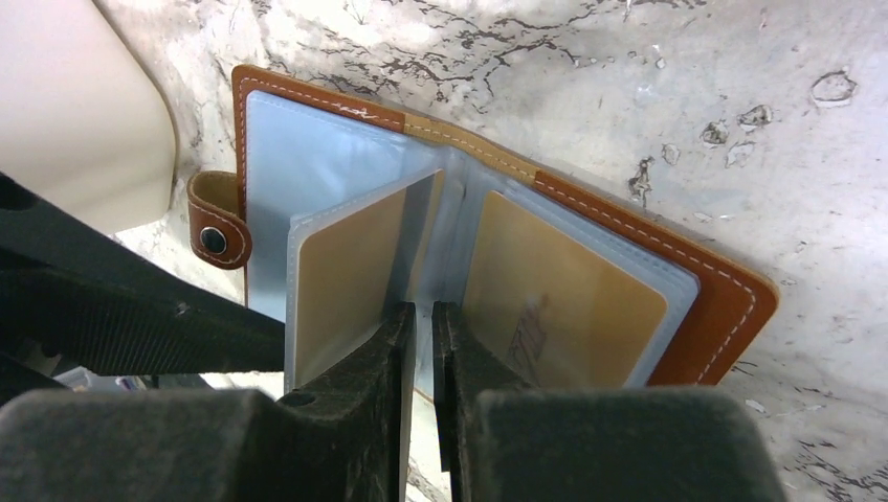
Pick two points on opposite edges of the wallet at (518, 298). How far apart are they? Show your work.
True size: about 15.9 cm
Opposite edges: (189, 205), (735, 360)
Apparent size = sqrt((735 - 189)^2 + (360 - 205)^2) = 568 px
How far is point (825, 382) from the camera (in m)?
0.093
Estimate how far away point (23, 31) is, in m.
0.212
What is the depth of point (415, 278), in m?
0.142
